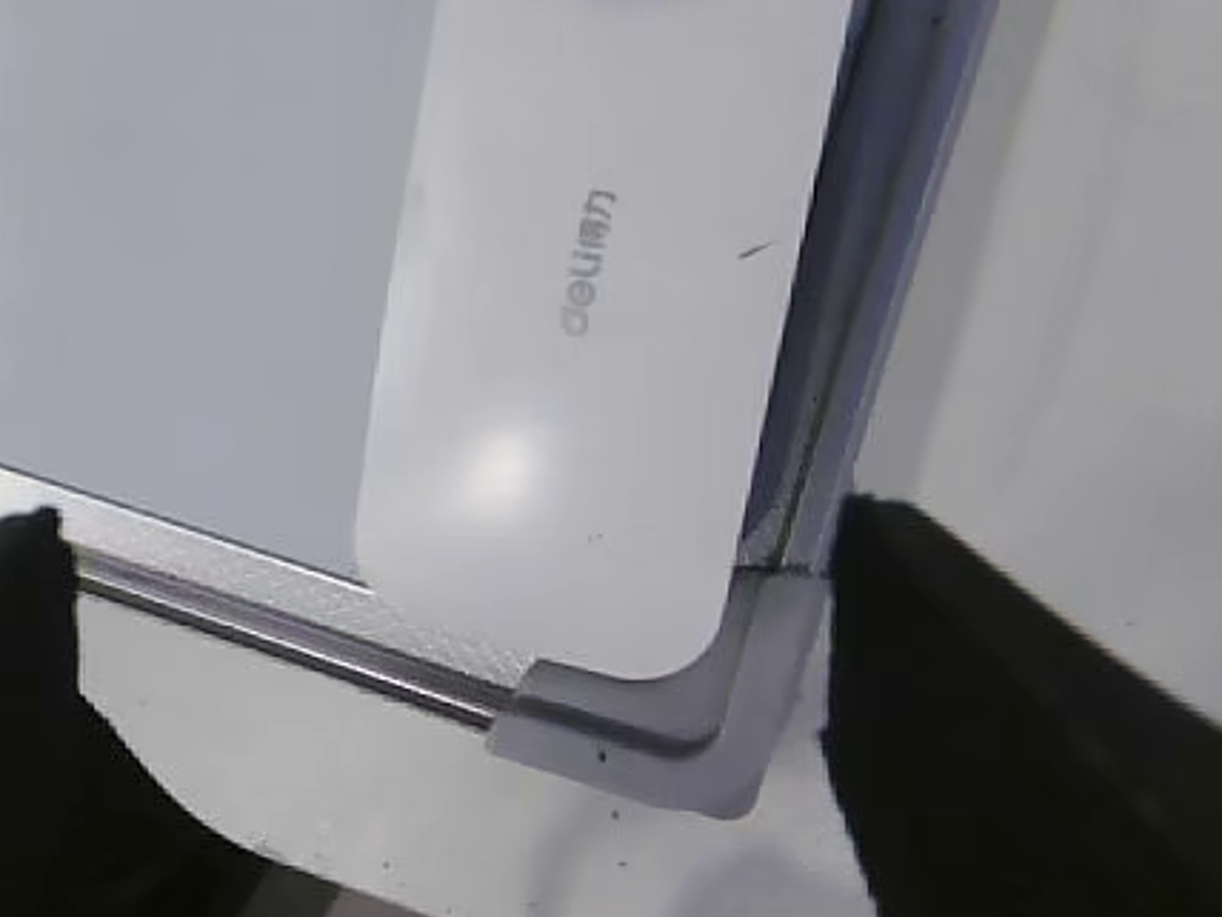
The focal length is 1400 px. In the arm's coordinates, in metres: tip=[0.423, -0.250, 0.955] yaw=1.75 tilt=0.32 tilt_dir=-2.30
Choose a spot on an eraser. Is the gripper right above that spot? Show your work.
Eraser: at (609, 252)
Spot straight below the gripper: (565, 346)
Gap right in the image ≈ 0.007 m
Gap up in the image ≈ 0.015 m
Image right, in the arm's axes = (cos(yaw), sin(yaw)) = (cos(1.75), sin(1.75)) = (-0.178, 0.984)
Image up, in the arm's axes = (-sin(yaw), cos(yaw)) = (-0.984, -0.178)
Move = gap right × image right + gap up × image up = 0.007 × (-0.178, 0.984) + 0.015 × (-0.984, -0.178) = (-0.016, 0.004) m
New position = tip + move = (0.423, -0.250) + (-0.016, 0.004) = (0.407, -0.246) m
Distance to move = √((-0.016)² + 0.004²) = 0.016 m
Lined up (within 0.02 m)? 0.016 < 0.02, so yes
